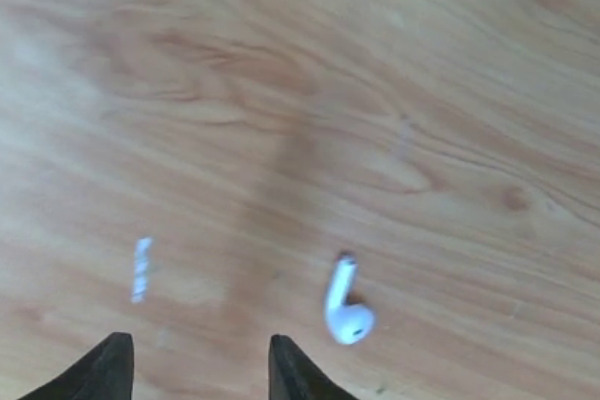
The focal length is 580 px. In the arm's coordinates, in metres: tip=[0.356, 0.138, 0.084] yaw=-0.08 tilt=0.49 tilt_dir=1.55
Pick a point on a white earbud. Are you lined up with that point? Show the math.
White earbud: at (351, 322)
Spot straight below the gripper: (212, 260)
Error right in the picture: about 0.052 m
Error up in the picture: about -0.021 m
Picture right, in the arm's axes = (cos(yaw), sin(yaw)) = (cos(-0.08), sin(-0.08)) = (0.997, -0.080)
Picture up, in the arm's axes = (-sin(yaw), cos(yaw)) = (0.080, 0.997)
Move = error right * picture right + error up * picture up = 0.052 * (0.997, -0.080) + (-0.021) * (0.080, 0.997) = (0.050, -0.025) m
New position = tip + move = (0.356, 0.138) + (0.050, -0.025) = (0.406, 0.113) m
Distance to move = sqrt(0.050^2 + (-0.025)^2) = 0.056 m
Lined up (within 0.02 m)? 0.056 >= 0.02, so no
